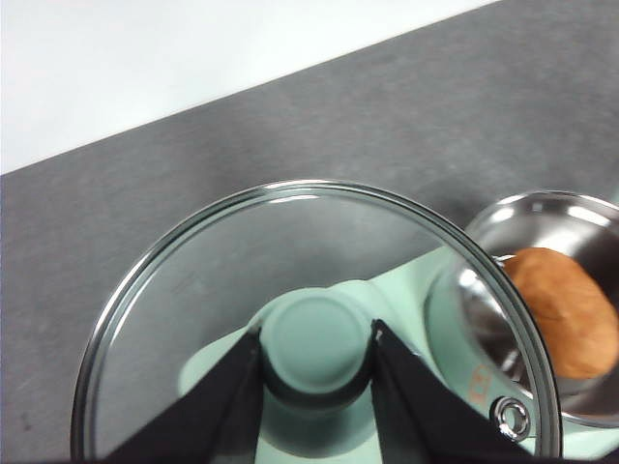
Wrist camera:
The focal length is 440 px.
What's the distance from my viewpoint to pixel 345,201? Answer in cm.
Roughly 17.8 cm
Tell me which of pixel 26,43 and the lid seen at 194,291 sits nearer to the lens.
The lid seen at 194,291
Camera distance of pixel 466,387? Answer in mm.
Roughly 288 mm
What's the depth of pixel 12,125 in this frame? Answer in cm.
Roughly 45.5 cm
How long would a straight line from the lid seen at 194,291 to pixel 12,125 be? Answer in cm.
Roughly 40.6 cm
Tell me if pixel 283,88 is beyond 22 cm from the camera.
Yes
